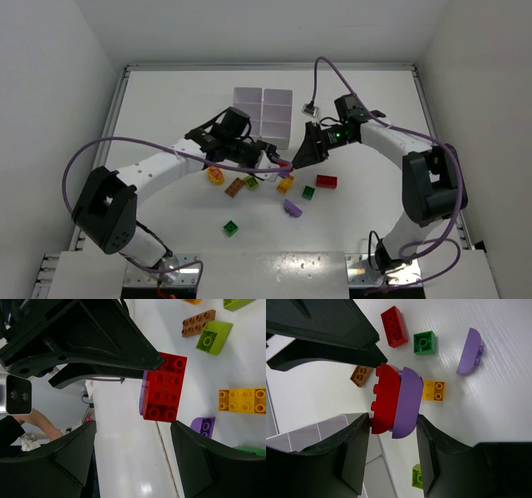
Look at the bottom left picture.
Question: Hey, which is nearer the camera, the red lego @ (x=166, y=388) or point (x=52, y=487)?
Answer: point (x=52, y=487)

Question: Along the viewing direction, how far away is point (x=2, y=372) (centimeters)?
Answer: 15.9 cm

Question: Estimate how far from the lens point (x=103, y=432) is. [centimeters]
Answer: 77.0 cm

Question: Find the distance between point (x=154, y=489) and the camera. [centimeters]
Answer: 39.8 cm

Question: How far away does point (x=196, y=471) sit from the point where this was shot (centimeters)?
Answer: 9.1 cm

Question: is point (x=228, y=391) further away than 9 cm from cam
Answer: yes

